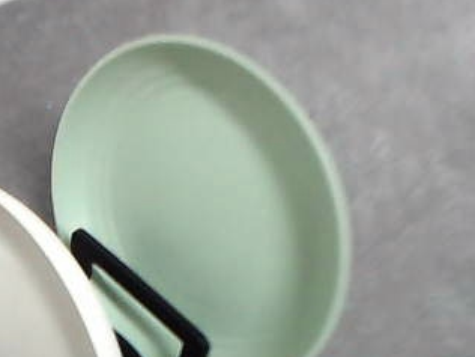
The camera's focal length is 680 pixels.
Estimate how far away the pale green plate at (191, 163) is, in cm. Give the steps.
Actual size ≈ 19.1 cm
Edge pixels: (91, 70), (328, 337)
Size in the image = √((328 - 91)² + (337 - 70)²) = 357 px
Depth = focal length × actual size / size in the image = 680 × 19.1 / 357 = 36.4 cm
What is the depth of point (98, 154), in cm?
40.0
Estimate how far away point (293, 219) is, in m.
0.345
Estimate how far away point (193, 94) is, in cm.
36.3
